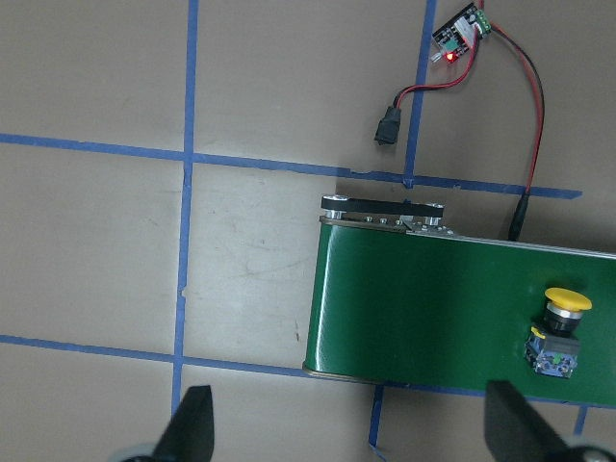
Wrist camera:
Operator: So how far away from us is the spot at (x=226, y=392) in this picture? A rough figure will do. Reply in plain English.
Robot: The camera's distance to the spot at (x=226, y=392) comes out to 0.53 m.
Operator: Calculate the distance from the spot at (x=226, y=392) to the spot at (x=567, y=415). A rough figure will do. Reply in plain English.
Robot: As the crow flies, the spot at (x=226, y=392) to the spot at (x=567, y=415) is 0.40 m.
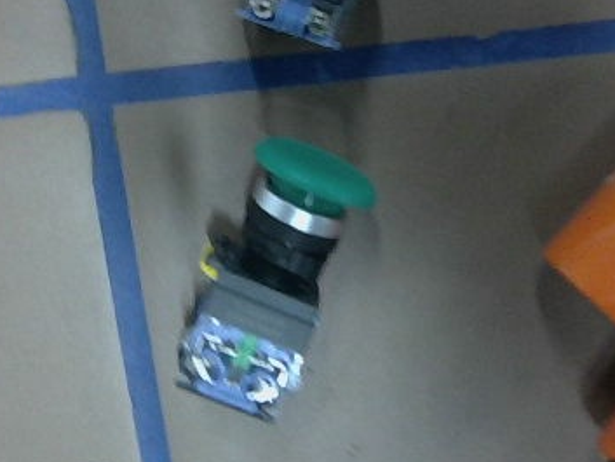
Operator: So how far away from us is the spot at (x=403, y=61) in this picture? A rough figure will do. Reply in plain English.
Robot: The camera's distance to the spot at (x=403, y=61) comes out to 0.25 m.
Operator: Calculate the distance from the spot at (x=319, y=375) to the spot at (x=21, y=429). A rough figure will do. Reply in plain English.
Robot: As the crow flies, the spot at (x=319, y=375) to the spot at (x=21, y=429) is 0.10 m.
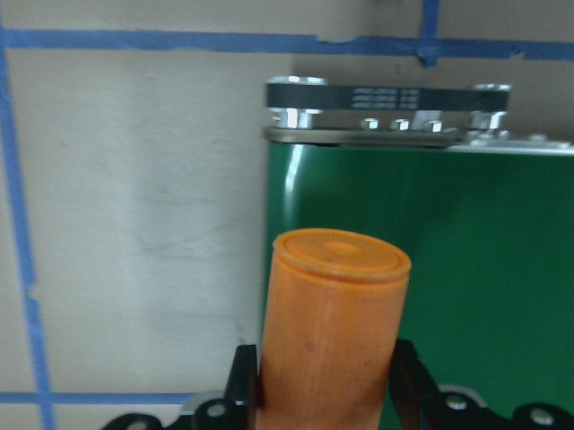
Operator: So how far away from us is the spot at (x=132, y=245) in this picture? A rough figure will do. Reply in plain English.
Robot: The camera's distance to the spot at (x=132, y=245) comes out to 0.26 m.
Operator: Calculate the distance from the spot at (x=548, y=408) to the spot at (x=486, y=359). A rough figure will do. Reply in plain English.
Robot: As the crow flies, the spot at (x=548, y=408) to the spot at (x=486, y=359) is 0.11 m.
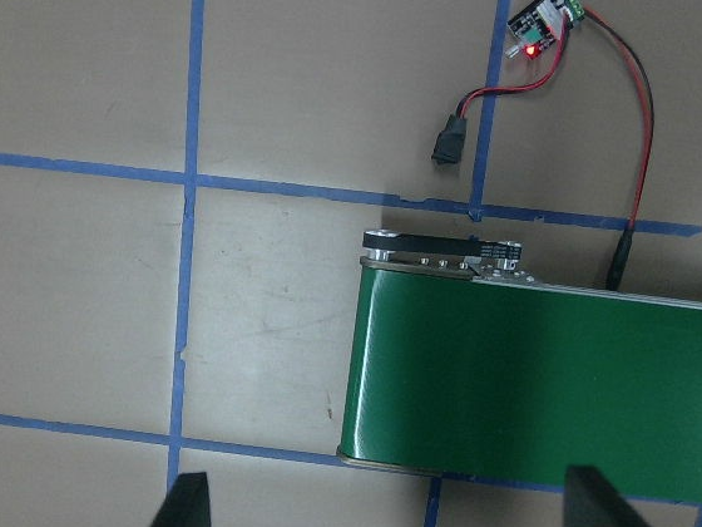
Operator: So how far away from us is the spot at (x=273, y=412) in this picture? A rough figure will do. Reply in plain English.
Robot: The camera's distance to the spot at (x=273, y=412) comes out to 0.52 m.
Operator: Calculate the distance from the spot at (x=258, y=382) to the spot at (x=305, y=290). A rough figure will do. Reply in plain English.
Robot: As the crow flies, the spot at (x=258, y=382) to the spot at (x=305, y=290) is 0.09 m.
